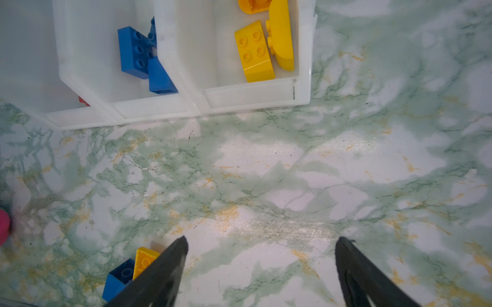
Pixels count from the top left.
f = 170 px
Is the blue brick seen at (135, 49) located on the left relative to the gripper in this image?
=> Yes
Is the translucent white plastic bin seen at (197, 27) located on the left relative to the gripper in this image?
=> Yes
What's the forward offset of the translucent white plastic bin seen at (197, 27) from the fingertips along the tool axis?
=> Approx. 14.8cm
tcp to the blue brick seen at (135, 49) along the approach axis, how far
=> Approx. 18.1cm
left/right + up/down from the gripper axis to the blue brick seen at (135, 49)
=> 14.9cm to the left and 9.5cm up
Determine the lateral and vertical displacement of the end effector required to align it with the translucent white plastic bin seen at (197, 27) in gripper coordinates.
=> 6.0cm to the left and 11.3cm up
